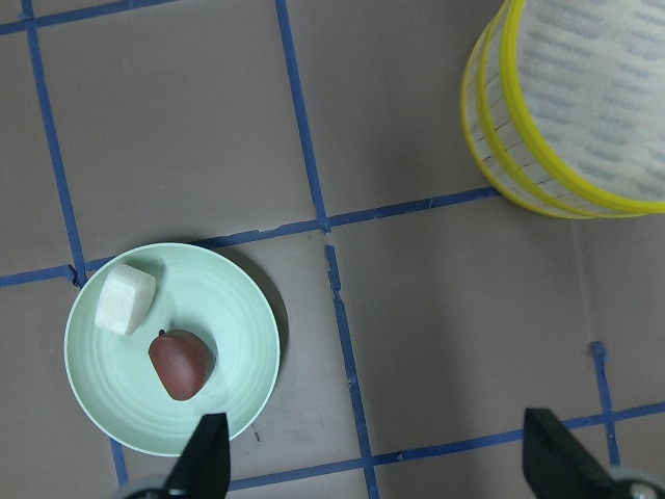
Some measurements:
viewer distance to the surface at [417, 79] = 465 millimeters.
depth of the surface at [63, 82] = 465 millimeters.
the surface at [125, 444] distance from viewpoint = 446 millimeters.
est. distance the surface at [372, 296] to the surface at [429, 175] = 131 millimeters.
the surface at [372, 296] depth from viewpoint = 472 millimeters.
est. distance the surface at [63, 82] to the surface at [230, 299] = 265 millimeters.
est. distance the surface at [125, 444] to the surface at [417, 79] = 440 millimeters.
